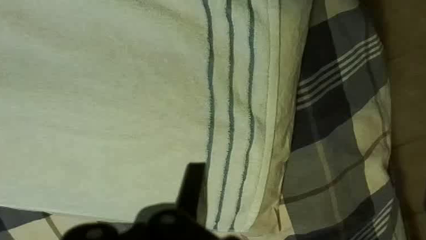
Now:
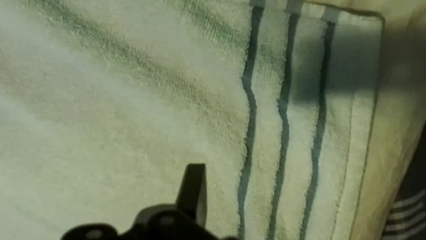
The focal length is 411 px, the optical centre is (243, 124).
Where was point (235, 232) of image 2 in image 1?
[208, 103]
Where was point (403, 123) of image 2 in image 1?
[297, 16]
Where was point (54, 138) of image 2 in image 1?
[72, 63]
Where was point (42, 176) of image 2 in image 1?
[63, 94]
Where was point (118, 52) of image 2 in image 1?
out of view
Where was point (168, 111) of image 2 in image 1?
[155, 28]
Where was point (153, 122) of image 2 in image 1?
[146, 38]
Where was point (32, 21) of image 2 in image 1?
out of view
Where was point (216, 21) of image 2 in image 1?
out of view
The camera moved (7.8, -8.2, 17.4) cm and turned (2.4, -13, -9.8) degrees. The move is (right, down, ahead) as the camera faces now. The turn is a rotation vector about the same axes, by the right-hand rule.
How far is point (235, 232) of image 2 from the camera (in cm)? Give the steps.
Match in image 1: (208, 103)
Lens distortion: small
Corrected for the turn = (208, 103) rotated by (-2.4, 13, 9.8) degrees = (304, 122)
Parallax in y = 122 - 232 = -110 px
Pixels from centre = 122 - 124 = -2 px
Depth = (focal length × move down - pixels from centre × move ahead) / parallax = (411 × (-8.2) - (-2) × 17.4) / (-110) = (-3370.2 - (-34.8)) / (-110) = -3335.4 / (-110) = 30.3 cm
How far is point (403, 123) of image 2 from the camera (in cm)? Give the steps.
Match in image 1: (297, 16)
Lens distortion: small
Corrected for the turn = (297, 16) rotated by (-2.4, 13, 9.8) degrees = (413, 48)
Parallax in y = 48 - 123 = -75 px
Pixels from centre = 48 - 124 = -76 px
Depth = (focal length × move down - pixels from centre × move ahead) / parallax = (411 × (-8.2) - (-76) × 17.4) / (-75) = (-3370.2 - (-1322.4)) / (-75) = -2047.8 / (-75) = 27.3 cm
